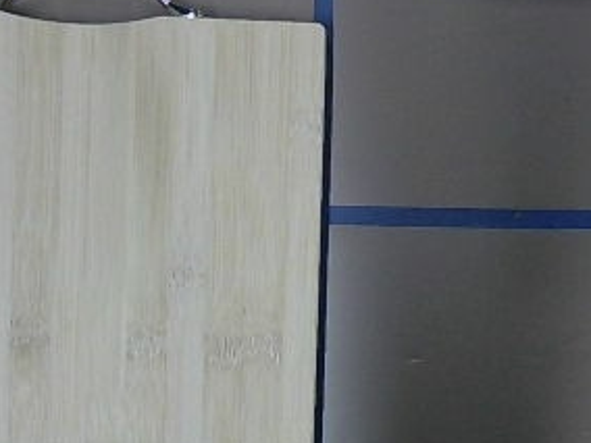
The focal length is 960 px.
[request] What distance separates point (167, 30) from the camera?
(A) 80.4 centimeters
(B) 47.2 centimeters
[reply] B
[request] How far off is point (317, 200) from whoever took this picture?
(A) 47.5 centimeters
(B) 77.0 centimeters
[reply] A
[request] I'd like the distance from the camera to point (171, 431).
(A) 48.2 centimeters
(B) 30.3 centimeters
[reply] A
[request] Depth estimate for point (190, 398), please.
(A) 48.0 centimeters
(B) 73.1 centimeters
(C) 111.2 centimeters
[reply] A
[request] How far is point (223, 15) from where the picture was taken?
(A) 22.6 centimeters
(B) 48.6 centimeters
(C) 33.1 centimeters
(D) 15.4 centimeters
[reply] B
